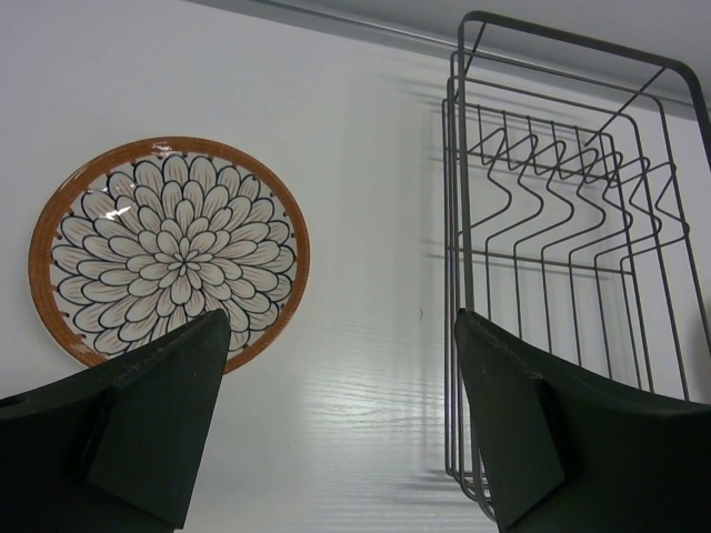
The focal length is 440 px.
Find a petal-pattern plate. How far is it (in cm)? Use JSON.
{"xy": [169, 230], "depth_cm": 36.5}
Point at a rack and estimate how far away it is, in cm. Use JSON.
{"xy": [569, 243], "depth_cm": 45.5}
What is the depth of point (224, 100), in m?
0.419
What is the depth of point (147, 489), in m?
0.093
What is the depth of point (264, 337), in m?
0.334
